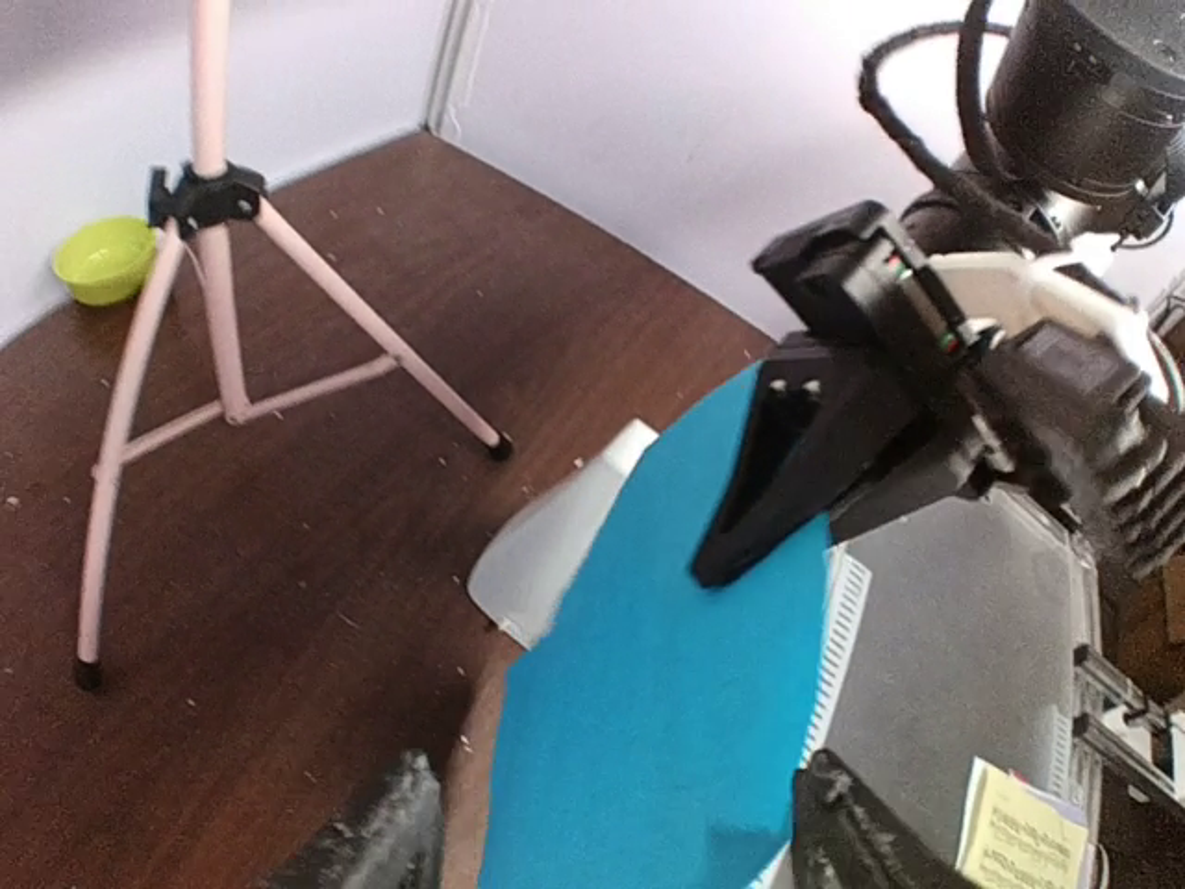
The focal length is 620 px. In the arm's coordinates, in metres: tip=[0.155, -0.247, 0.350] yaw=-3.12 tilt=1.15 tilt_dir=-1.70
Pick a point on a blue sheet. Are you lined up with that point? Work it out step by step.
Blue sheet: at (656, 717)
Spot straight below the gripper: (448, 862)
Gap right in the picture: about 0.028 m
Gap up in the picture: about 0.028 m
Picture right, in the arm's axes = (cos(yaw), sin(yaw)) = (cos(-3.12), sin(-3.12)) = (-1.000, -0.022)
Picture up, in the arm's axes = (-sin(yaw), cos(yaw)) = (0.022, -1.000)
Move = gap right * picture right + gap up * picture up = 0.028 * (-1.000, -0.022) + 0.028 * (0.022, -1.000) = (-0.027, -0.029) m
Goal = tip + move = (0.155, -0.247) + (-0.027, -0.029) = (0.128, -0.276) m
Distance to move = sqrt((-0.027)^2 + (-0.029)^2) = 0.040 m
Lined up (within 0.02 m)? 0.040 >= 0.02, so no
